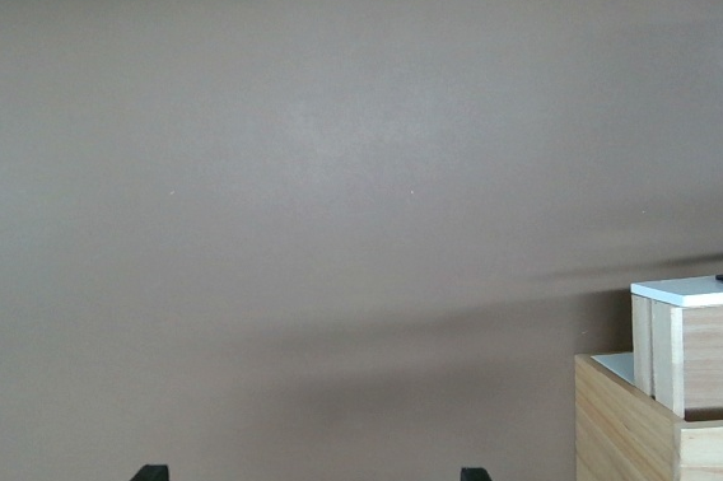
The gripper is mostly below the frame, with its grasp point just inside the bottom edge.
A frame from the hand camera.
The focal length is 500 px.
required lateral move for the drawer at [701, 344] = right
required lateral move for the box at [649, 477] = right
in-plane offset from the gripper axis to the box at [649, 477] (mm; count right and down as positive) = [267, 118]
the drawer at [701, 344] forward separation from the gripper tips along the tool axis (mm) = 225
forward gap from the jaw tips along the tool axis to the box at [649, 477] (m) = 0.243
